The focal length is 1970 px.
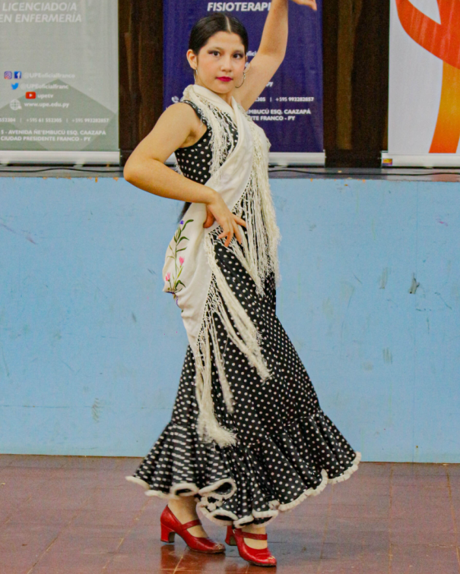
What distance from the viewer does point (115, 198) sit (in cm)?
963

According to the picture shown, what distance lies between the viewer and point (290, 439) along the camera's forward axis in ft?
23.5

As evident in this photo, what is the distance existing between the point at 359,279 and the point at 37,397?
1.73 metres

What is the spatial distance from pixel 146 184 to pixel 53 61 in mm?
3773

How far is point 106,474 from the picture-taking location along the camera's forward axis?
934 cm

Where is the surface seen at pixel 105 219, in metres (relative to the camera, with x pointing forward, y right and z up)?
(9.66, -0.61, 0.33)

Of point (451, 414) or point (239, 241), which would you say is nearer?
point (239, 241)

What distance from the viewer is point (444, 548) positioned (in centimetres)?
746

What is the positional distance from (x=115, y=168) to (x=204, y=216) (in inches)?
128

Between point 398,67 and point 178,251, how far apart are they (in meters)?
3.24

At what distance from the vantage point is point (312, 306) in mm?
9545

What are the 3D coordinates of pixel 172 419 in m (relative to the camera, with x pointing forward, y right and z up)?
(7.35, -0.21, -0.49)

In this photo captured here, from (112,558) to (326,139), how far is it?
4.88 m

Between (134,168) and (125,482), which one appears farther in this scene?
(125,482)

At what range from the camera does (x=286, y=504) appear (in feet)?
23.0

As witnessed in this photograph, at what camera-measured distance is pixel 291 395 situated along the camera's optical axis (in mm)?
7158

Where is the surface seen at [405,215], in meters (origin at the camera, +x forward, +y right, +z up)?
(9.40, 0.84, 0.34)

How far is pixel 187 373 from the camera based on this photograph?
7.29m

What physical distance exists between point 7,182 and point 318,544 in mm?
2937

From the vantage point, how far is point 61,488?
893 centimetres

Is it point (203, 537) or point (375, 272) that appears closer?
point (203, 537)
